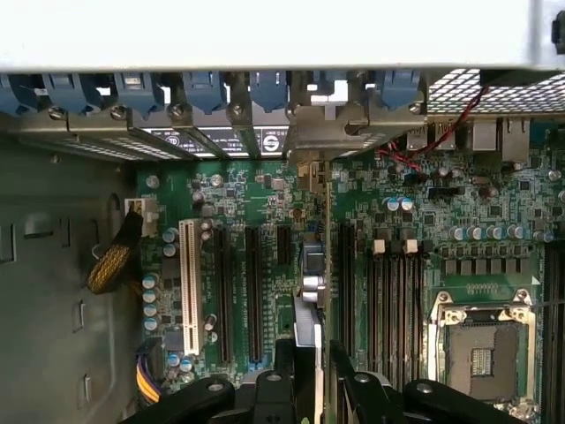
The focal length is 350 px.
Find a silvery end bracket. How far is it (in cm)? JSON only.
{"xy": [330, 132], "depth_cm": 12.2}
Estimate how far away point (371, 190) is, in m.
0.232
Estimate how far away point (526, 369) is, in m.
0.241
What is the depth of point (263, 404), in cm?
8.2
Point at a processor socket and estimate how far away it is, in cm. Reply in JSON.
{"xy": [481, 352], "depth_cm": 23.9}
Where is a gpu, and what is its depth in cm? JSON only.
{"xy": [311, 309], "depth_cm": 13.8}
